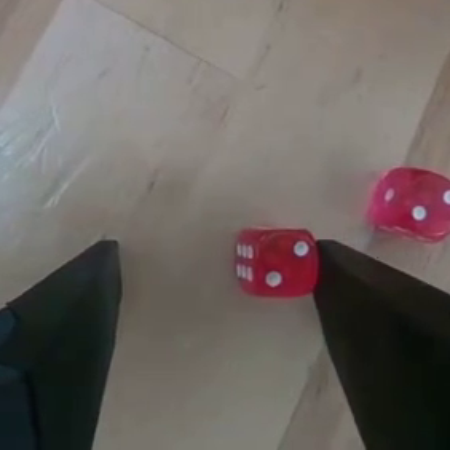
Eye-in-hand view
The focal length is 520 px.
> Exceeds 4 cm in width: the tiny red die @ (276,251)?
No
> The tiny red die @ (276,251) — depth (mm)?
About 104 mm
